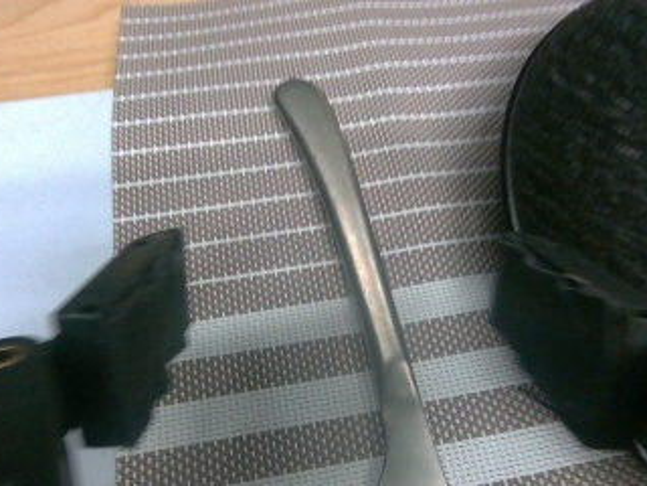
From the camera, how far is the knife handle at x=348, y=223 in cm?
approx. 14.4 cm

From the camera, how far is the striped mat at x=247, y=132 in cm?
approx. 15.8 cm

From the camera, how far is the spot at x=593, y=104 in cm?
approx. 15.1 cm

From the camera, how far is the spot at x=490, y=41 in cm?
approx. 18.6 cm

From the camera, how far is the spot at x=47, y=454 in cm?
approx. 5.0 cm

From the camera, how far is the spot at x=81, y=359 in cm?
approx. 6.6 cm

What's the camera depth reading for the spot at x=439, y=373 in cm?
approx. 12.9 cm

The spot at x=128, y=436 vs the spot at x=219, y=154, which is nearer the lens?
the spot at x=128, y=436

